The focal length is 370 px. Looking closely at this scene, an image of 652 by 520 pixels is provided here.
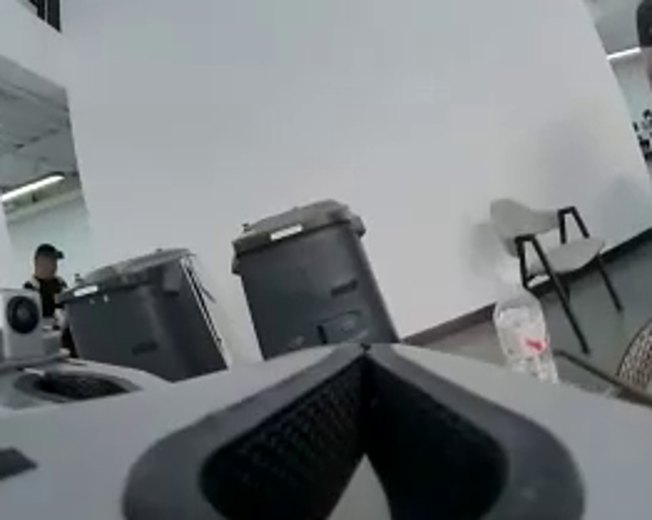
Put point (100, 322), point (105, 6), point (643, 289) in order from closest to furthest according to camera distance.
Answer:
1. point (100, 322)
2. point (643, 289)
3. point (105, 6)

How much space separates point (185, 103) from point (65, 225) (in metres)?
3.312

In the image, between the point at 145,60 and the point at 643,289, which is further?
the point at 145,60

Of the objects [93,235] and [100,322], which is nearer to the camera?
[100,322]

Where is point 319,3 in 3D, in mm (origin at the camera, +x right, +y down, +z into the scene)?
(-71, -1510, 1898)

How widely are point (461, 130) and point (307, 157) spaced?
94.6cm

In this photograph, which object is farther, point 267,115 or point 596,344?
point 267,115

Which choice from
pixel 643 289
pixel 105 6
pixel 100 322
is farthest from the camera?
pixel 105 6

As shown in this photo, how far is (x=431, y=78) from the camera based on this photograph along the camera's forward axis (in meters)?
1.999

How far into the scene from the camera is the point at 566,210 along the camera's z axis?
69.48 inches

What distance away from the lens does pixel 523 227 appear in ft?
5.682

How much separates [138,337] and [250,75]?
4.796ft

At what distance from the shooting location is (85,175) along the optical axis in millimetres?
2077

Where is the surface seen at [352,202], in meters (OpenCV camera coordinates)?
(0.144, -0.315, 2.095)

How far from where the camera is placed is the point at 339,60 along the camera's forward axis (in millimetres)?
1961

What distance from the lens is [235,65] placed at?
1.950m

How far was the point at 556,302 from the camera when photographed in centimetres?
208.7

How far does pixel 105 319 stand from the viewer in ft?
4.906

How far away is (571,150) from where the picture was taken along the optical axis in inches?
82.90

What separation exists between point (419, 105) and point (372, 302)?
47.34 inches

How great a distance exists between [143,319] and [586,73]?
118.87 inches

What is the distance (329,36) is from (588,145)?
6.221 feet

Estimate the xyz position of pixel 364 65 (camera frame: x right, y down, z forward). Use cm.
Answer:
(21.1, -111.8, 197.2)
